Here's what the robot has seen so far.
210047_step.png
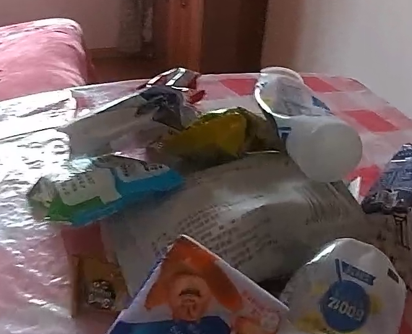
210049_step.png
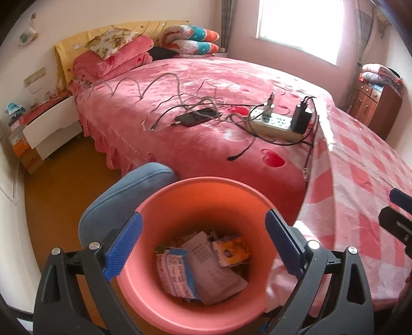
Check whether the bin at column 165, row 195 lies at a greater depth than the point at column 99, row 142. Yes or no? no
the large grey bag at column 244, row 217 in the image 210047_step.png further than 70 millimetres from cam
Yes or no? yes
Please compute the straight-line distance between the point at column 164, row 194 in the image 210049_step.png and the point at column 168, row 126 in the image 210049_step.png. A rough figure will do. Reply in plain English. It comes to 237 millimetres.
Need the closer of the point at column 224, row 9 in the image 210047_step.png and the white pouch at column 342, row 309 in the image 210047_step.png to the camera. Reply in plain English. The white pouch at column 342, row 309 in the image 210047_step.png, it seems.
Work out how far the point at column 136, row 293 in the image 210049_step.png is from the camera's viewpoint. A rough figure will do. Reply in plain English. It's about 114 millimetres away.
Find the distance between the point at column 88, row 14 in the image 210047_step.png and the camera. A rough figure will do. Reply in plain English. Its depth is about 2373 millimetres.
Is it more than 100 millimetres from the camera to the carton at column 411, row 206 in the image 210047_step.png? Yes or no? yes
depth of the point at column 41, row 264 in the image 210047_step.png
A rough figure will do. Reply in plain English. Roughly 202 millimetres.
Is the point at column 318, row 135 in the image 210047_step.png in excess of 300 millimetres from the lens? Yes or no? no
